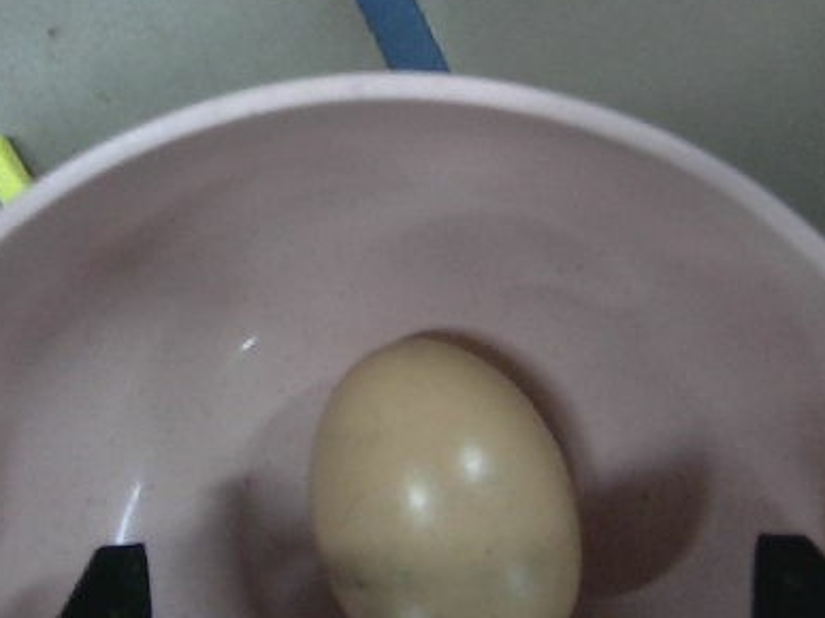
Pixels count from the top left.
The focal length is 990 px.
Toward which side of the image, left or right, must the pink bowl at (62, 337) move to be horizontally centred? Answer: right
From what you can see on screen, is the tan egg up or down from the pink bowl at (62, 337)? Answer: down
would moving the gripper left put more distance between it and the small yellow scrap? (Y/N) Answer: N
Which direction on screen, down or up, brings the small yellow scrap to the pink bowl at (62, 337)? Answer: down
